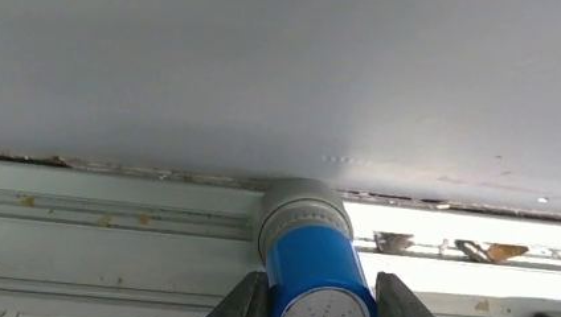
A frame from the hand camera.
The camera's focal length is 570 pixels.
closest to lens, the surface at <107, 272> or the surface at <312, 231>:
surface at <312, 231>
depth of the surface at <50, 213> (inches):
7.9
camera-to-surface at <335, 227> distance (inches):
6.0
